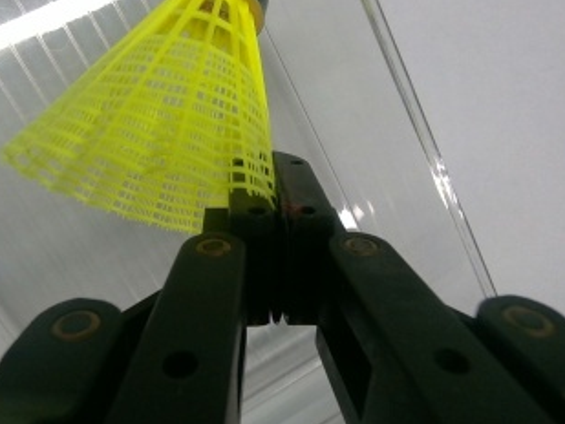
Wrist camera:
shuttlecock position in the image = [159, 121]
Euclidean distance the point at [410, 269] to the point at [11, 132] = 147 millimeters
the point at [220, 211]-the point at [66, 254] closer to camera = The point at [220, 211]
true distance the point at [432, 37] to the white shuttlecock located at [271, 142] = No white shuttlecock in this image
